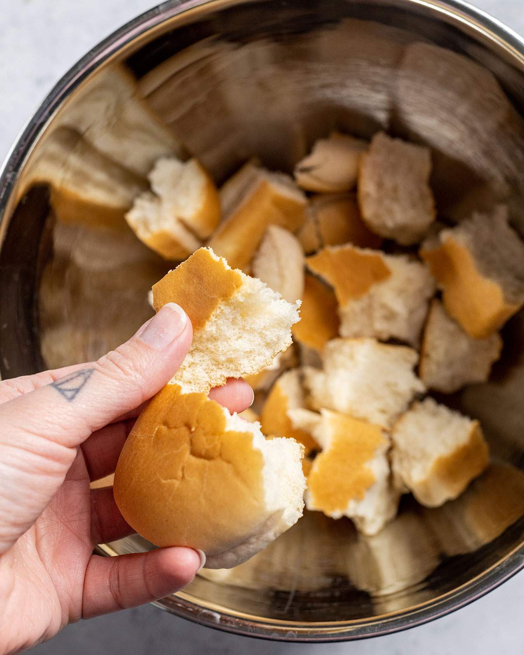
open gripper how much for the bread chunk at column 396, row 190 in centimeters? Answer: 2.8 cm or so.
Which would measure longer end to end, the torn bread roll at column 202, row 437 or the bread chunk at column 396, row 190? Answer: That would be the torn bread roll.
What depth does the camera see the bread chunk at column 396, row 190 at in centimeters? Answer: The bread chunk at column 396, row 190 sits about 32.4 cm away.
